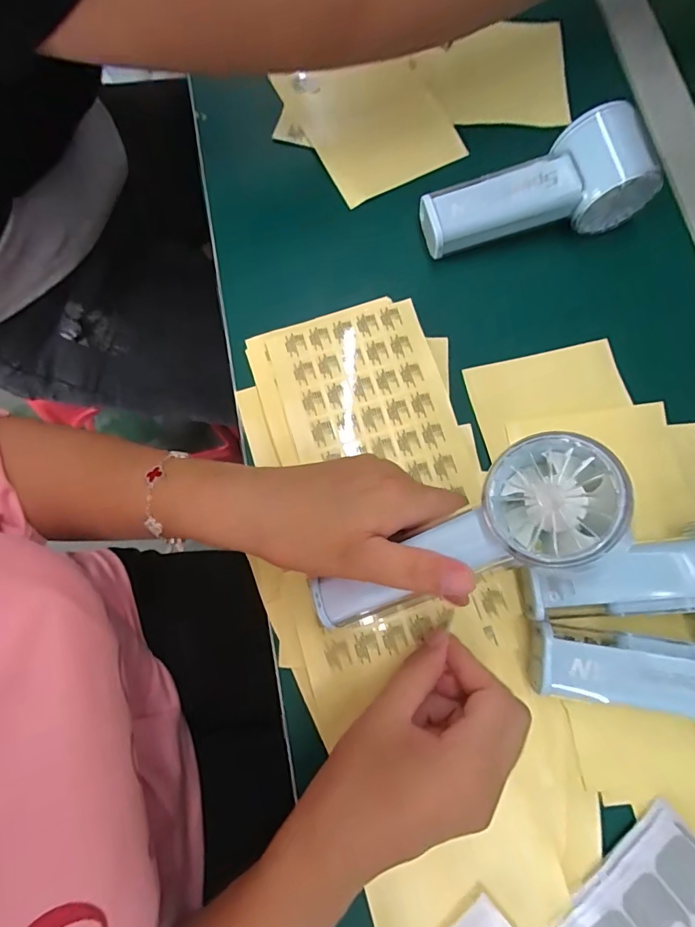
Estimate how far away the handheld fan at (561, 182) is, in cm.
32.7
